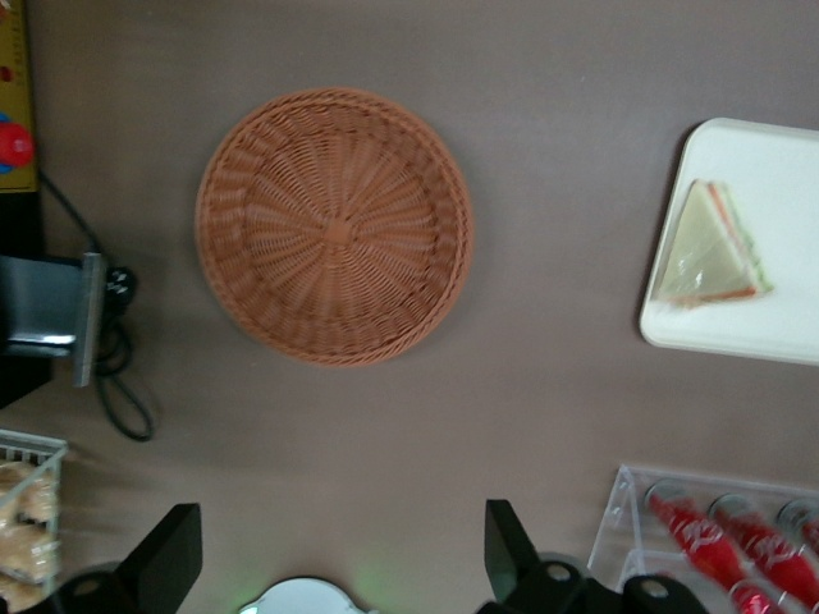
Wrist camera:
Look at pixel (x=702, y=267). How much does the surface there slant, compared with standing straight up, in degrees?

89

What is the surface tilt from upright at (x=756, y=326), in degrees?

90

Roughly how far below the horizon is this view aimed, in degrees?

75

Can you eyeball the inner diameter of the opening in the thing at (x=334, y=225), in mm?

273

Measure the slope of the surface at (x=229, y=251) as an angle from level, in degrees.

53

